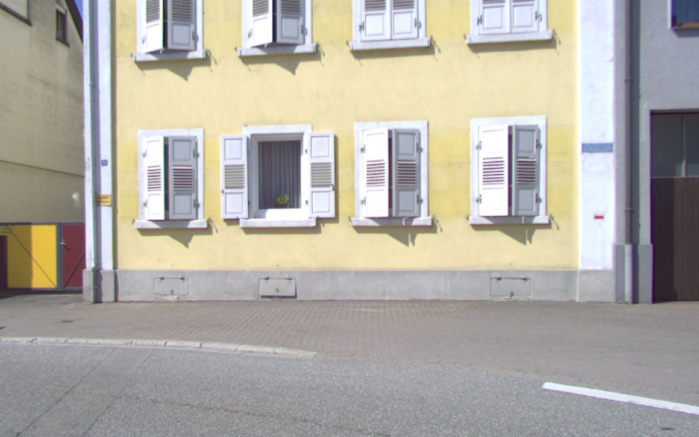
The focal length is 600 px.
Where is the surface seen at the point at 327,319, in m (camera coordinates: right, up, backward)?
(-0.36, -1.55, -9.53)

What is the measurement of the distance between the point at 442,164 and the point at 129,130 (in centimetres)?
585

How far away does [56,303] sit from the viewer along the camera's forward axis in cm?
1157

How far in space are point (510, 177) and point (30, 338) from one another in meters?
7.98

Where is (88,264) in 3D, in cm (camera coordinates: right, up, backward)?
(-497, -85, -1104)

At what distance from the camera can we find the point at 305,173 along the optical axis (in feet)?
36.0

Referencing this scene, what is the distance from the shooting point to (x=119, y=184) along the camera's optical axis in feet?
36.4

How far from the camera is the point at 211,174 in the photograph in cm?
1103

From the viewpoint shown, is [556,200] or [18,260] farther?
[18,260]

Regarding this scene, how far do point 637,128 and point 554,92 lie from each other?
143 cm

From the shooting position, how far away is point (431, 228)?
35.4 feet

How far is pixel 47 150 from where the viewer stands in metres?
16.7

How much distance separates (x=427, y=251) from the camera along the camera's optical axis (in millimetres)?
10800

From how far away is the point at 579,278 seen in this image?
10630 mm

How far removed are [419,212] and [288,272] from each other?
255cm

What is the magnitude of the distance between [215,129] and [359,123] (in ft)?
8.74

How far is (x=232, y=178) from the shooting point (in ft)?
35.9

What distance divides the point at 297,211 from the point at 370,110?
2287 millimetres

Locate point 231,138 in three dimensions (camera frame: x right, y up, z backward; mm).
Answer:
(-2182, 1430, -10975)

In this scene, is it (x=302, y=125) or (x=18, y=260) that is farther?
(x=18, y=260)

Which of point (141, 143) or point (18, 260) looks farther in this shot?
point (18, 260)
